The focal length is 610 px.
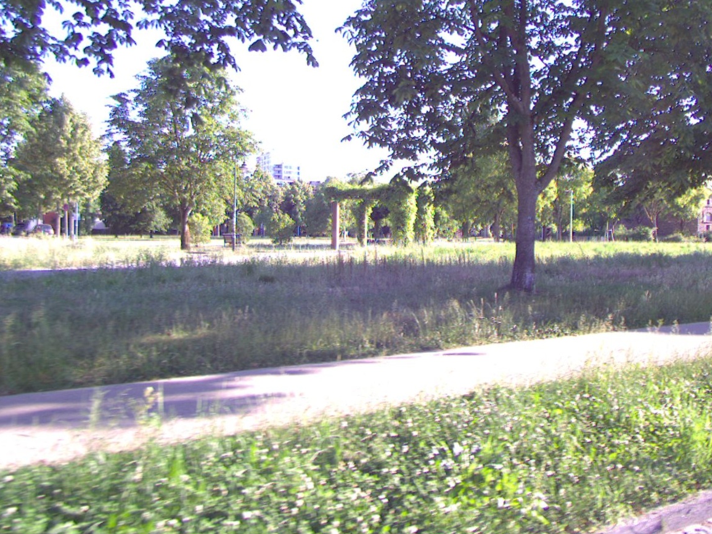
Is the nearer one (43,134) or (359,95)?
(359,95)

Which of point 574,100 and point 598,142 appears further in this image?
point 598,142

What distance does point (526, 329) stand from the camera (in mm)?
7855

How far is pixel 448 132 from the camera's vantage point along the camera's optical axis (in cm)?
1381

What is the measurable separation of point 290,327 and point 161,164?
27.9m

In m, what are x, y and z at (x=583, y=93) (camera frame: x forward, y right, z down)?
(10.46, 4.01, -2.93)

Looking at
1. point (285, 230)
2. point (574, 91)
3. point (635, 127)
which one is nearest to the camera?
point (574, 91)

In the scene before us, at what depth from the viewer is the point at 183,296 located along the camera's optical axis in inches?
333

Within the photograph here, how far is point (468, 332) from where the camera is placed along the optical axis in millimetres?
7498

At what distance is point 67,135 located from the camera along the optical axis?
43.6 metres

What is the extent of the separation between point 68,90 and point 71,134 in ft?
12.7

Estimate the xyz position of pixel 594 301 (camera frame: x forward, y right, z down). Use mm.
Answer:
(9746, 3843, 532)

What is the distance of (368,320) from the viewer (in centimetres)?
721

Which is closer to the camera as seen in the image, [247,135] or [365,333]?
[365,333]

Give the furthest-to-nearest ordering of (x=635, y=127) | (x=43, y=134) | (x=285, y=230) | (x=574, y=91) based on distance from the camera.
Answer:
(x=285, y=230) → (x=43, y=134) → (x=635, y=127) → (x=574, y=91)

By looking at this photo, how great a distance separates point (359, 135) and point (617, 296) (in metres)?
5.77

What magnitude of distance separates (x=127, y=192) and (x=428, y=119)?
25574 mm

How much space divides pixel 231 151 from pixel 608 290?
1089 inches

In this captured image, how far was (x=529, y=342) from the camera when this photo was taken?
23.3 ft

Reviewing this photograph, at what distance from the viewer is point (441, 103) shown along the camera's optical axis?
12.5 meters

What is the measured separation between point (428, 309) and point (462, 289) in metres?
2.14

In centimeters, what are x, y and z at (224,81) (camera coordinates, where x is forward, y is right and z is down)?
(914, -200, -272)

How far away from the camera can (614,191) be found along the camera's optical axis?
16.2 meters
